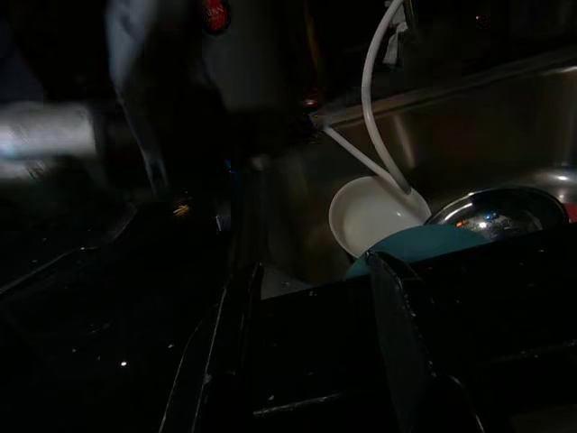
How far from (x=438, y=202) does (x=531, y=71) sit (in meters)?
0.194

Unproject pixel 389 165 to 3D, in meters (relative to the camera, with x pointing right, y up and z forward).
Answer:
(0.121, 0.048, 0.425)

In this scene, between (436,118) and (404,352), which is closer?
(404,352)

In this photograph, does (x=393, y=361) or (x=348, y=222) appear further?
(x=348, y=222)

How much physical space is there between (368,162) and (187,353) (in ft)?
1.227

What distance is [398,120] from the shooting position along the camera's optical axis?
473 mm

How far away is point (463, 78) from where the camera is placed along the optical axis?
46.3cm

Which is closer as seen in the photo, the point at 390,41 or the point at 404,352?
the point at 404,352

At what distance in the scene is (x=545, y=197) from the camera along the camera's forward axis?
1.278 feet

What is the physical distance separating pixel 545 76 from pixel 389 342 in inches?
19.65

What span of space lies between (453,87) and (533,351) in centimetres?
42.7

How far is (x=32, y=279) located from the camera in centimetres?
33.3

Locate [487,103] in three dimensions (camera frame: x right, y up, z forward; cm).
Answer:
(25.4, 13.0, 45.7)

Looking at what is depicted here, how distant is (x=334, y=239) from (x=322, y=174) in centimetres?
9.3

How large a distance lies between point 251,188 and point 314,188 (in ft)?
0.371

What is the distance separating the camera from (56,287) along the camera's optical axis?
1.015 ft

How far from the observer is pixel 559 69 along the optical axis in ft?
1.424

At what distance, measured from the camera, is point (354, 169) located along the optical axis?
509 mm

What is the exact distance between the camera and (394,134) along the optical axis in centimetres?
48.2

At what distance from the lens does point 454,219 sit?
428 mm

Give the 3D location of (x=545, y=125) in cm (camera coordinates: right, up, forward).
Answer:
(33.4, 10.3, 46.5)
